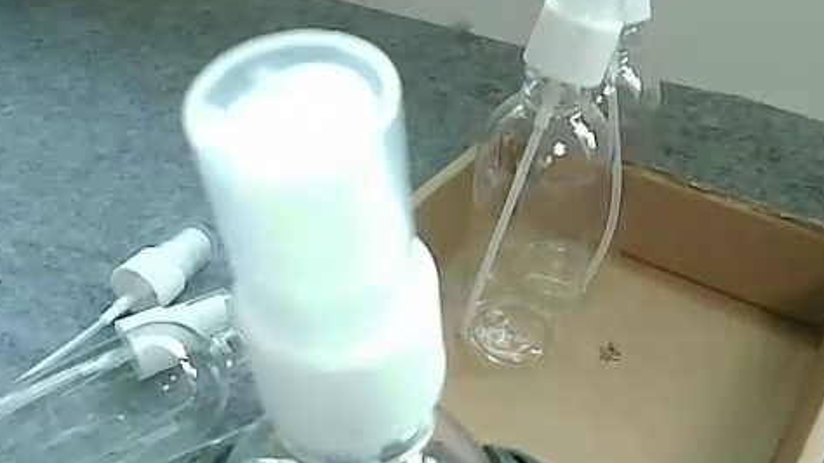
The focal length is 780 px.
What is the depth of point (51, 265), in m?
0.323
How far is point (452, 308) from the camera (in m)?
0.303
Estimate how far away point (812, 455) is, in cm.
20.3
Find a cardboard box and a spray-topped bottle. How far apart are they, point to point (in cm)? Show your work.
Cardboard box: pixel (685, 408), depth ≈ 26.8 cm
Spray-topped bottle: pixel (543, 234), depth ≈ 24.8 cm
Difference in the image plane ≈ 7.8 cm
Depth difference = 26.8 - 24.8 = 2.0 cm
Total distance = √(difference in the image plane² + depth difference²) = √(7.8² + 2.0²) = 8.1 cm
